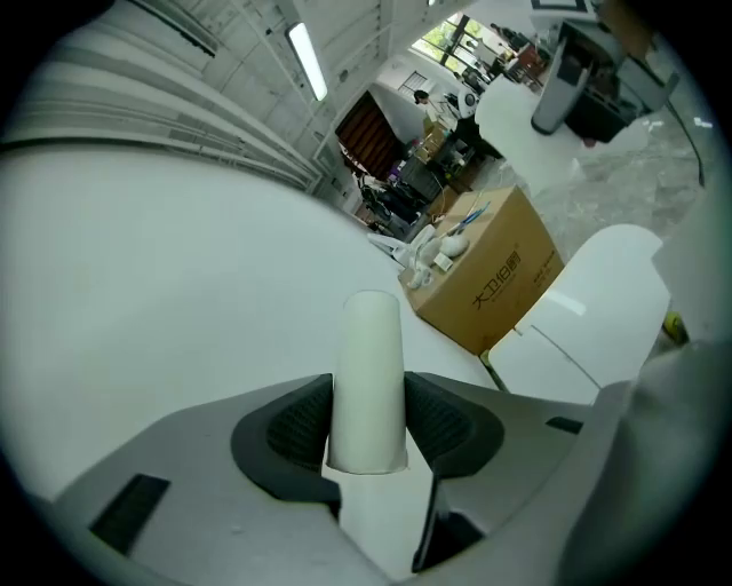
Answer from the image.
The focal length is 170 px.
Pixel x=335, y=276 sits 63.9 centimetres from the camera.
From the viewpoint of this photo, pixel x=319, y=182 is 387.9 centimetres away.
From where the picture was taken, pixel x=231, y=359 is about 18.2 centimetres away.
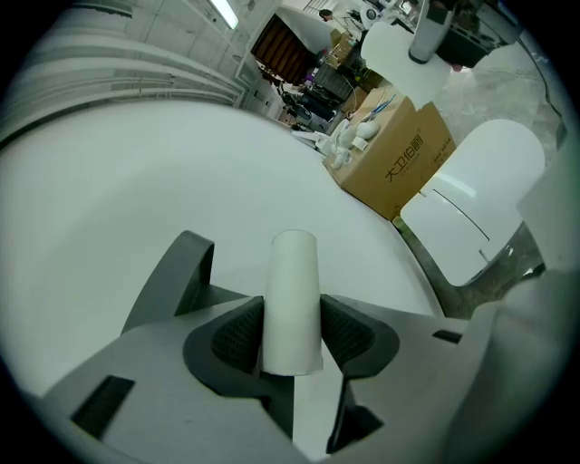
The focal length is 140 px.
Pixel x=385, y=217 sits 99.7 centimetres from the camera.
From the viewpoint of this photo, pixel x=251, y=250 is 19.6 centimetres away.
From where the picture was taken, pixel x=292, y=254 is about 10.3 centimetres away.
